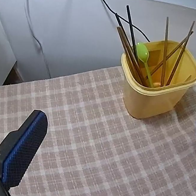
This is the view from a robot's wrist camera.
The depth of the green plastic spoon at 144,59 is 345 millimeters.
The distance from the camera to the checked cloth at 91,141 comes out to 381 millimeters.
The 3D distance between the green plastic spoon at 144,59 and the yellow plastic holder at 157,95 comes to 82 millimeters.
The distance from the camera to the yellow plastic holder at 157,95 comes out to 307 millimeters.
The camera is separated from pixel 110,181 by 337 millimeters.
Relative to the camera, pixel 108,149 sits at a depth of 372 millimeters.
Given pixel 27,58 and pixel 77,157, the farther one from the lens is pixel 27,58.
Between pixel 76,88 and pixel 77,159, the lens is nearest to pixel 77,159.
